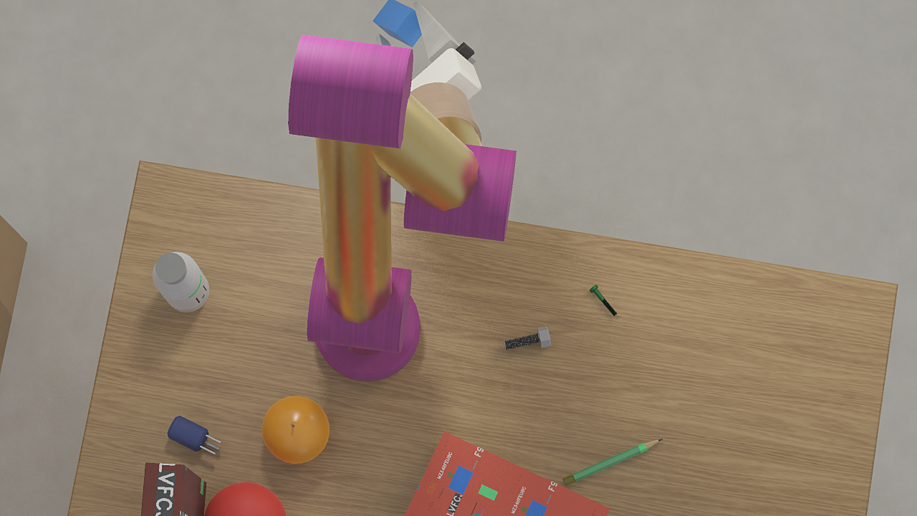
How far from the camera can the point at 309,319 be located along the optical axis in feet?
7.185

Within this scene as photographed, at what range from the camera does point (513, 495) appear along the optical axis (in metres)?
2.299

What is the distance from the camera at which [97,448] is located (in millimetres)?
2350

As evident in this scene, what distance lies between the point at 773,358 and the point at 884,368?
11.5cm

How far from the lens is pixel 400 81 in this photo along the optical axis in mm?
1825

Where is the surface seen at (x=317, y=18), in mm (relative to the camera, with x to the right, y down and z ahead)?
(-195, -331, 3159)

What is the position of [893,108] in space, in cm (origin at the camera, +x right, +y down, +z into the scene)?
(59.5, -20.4, 312.0)

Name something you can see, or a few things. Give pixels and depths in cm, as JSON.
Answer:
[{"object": "bottle", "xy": [180, 282], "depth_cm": 227.3}, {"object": "bolt", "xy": [534, 339], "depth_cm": 235.1}]

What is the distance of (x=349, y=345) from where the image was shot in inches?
87.22

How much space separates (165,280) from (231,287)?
0.443ft

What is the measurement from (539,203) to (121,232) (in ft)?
1.869

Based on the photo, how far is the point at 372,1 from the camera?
316.3 cm

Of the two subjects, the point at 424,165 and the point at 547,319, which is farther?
the point at 547,319

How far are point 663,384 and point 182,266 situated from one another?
509 mm

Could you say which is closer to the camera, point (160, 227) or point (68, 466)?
point (160, 227)

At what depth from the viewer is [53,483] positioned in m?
3.038

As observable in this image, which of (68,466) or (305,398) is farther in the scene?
(68,466)

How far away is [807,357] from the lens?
235.6 centimetres
